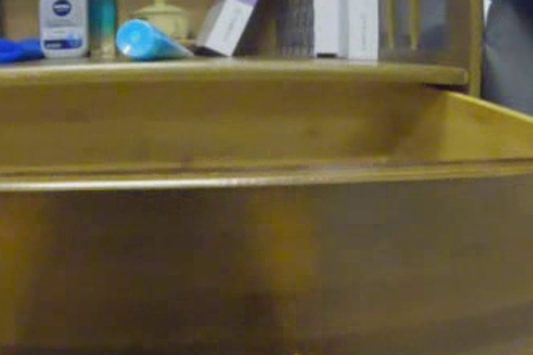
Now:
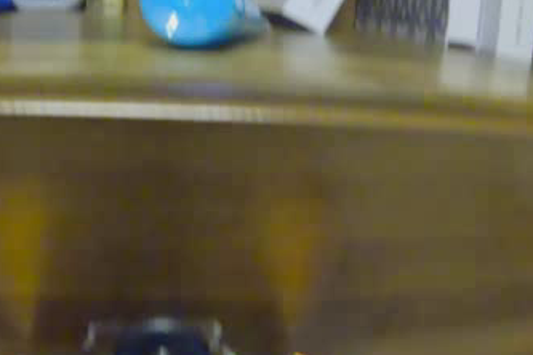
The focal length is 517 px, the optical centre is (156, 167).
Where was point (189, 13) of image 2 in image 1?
[136, 44]
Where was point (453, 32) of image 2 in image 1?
[319, 48]
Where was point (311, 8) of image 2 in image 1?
[222, 42]
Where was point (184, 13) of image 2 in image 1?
[133, 45]
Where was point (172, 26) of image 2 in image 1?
[131, 55]
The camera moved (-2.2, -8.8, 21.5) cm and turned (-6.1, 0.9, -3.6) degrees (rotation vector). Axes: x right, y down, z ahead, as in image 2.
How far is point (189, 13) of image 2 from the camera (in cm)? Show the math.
Match in image 1: (136, 44)
Lens distortion: too large to triangulate
Estimated depth ≈ 15.1 cm
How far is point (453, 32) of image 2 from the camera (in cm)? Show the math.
Match in image 1: (319, 48)
Lens distortion: too large to triangulate
Estimated depth ≈ 29.7 cm
